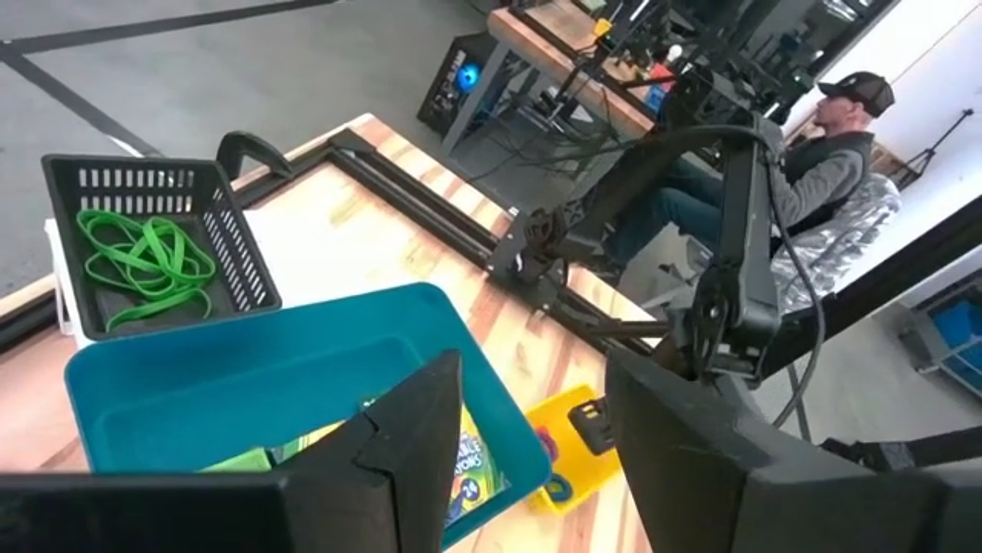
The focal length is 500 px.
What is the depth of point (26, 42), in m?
1.74
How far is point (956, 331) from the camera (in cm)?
427.9
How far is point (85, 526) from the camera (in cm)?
3.5
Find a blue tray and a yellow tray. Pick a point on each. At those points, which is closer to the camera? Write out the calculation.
Blue tray: at (209, 390), depth ≈ 34.1 cm
Yellow tray: at (588, 469), depth ≈ 61.8 cm
Comparison: 34.1 < 61.8
Answer: blue tray
